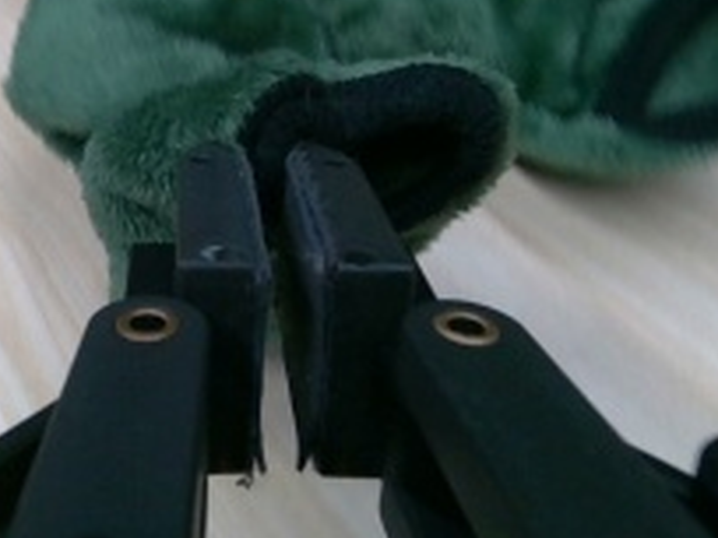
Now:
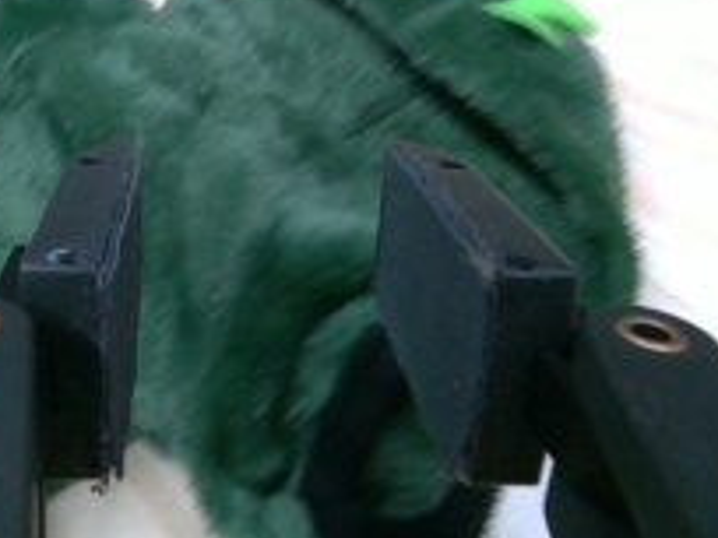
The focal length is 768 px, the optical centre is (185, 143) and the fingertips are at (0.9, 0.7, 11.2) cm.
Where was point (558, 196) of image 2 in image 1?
out of view
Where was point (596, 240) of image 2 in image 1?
out of view
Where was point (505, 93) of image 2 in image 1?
out of view
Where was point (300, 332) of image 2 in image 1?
[595, 2]
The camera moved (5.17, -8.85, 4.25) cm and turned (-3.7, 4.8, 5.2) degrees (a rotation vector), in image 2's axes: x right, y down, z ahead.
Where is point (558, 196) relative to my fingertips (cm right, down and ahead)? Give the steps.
Match in image 1: out of view, so can't triangulate
Depth by eye ≈ 16.8 cm
Right of the camera = (x − centre x) × depth / focal length = (558 − 185) × 16.8 / 768 = 8.2 cm
Down from the camera = (y − centre y) × depth / focal length = (196 − 143) × 16.8 / 768 = 1.2 cm
Offset = (right, down, depth) − fingertips = (8.2, 1.2, 16.8) − (0.9, 0.7, 11.2) = (7.3, 0.5, 5.6) cm
Is that point where the fingertips would close? no
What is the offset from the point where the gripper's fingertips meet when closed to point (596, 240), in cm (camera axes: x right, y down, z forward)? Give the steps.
Match in image 1: out of view, so can't triangulate
Depth by eye ≈ 16.2 cm
Right of the camera = (x − centre x) × depth / focal length = (596 − 185) × 16.2 / 768 = 8.7 cm
Down from the camera = (y − centre y) × depth / focal length = (240 − 143) × 16.2 / 768 = 2.0 cm
Offset = (right, down, depth) − fingertips = (8.7, 2.0, 16.2) − (0.9, 0.7, 11.2) = (7.8, 1.3, 5.0) cm
Is that point where the fingertips would close? no
